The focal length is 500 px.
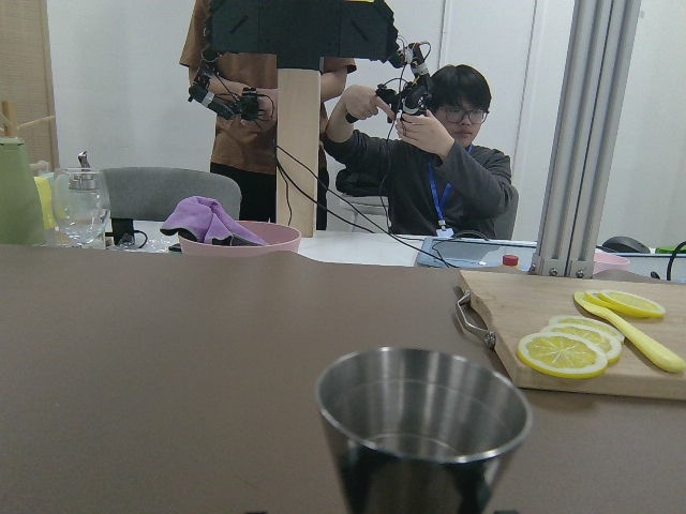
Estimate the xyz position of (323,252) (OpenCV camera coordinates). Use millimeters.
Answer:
(-45, -17, 1113)

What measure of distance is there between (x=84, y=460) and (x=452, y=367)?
0.725 feet

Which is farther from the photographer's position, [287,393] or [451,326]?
[451,326]

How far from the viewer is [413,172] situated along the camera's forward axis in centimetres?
154.2

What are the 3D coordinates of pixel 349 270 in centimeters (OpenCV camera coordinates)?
(0.8, 1.3, 61.4)

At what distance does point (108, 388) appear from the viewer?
1.076 feet

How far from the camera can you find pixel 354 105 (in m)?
1.359

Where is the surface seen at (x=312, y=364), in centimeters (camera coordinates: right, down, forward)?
(-2.3, 7.9, 37.3)

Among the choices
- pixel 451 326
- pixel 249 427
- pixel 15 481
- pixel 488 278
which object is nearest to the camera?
pixel 15 481

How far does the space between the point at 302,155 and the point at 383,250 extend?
0.982 feet

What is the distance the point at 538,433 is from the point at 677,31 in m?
2.693

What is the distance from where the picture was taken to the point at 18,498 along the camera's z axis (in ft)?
0.755

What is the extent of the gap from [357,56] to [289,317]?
853 mm

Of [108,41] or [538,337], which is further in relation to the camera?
[108,41]

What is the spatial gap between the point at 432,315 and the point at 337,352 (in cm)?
12.7

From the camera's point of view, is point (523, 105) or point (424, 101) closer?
point (424, 101)

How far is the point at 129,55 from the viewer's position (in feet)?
7.543

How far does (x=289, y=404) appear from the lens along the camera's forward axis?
1.051ft

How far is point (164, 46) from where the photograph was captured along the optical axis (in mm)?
2291

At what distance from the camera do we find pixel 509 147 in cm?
243.2

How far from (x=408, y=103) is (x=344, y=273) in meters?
0.743

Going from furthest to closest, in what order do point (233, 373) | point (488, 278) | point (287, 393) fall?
1. point (488, 278)
2. point (233, 373)
3. point (287, 393)

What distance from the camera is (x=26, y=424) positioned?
0.937 feet
